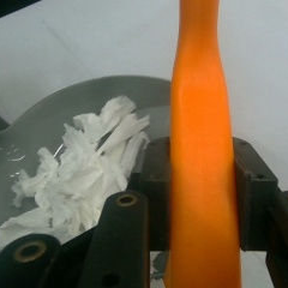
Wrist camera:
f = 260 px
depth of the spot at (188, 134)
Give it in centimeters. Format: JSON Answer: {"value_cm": 9.1}
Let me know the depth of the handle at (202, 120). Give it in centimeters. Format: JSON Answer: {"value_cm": 9.2}
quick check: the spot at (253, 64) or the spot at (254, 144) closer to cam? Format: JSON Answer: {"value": "spot at (254, 144)"}
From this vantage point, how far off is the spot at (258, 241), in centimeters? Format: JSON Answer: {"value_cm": 7.6}
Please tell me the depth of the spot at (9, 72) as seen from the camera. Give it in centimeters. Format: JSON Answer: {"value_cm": 31.0}
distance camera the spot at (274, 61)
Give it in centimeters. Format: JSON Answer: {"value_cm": 25.6}
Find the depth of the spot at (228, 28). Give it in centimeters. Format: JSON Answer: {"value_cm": 29.3}
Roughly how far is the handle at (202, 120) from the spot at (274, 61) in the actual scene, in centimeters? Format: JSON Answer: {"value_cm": 21.4}
